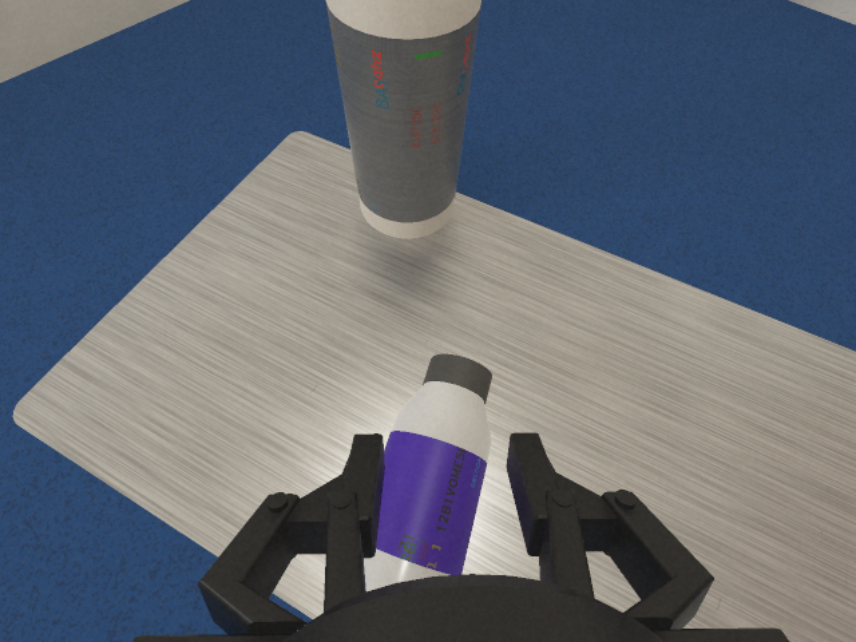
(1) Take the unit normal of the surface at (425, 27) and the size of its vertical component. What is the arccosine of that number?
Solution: 90°
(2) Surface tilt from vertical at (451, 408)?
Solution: 65°
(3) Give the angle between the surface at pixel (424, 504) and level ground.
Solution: 2°
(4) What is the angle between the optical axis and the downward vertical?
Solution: 27°
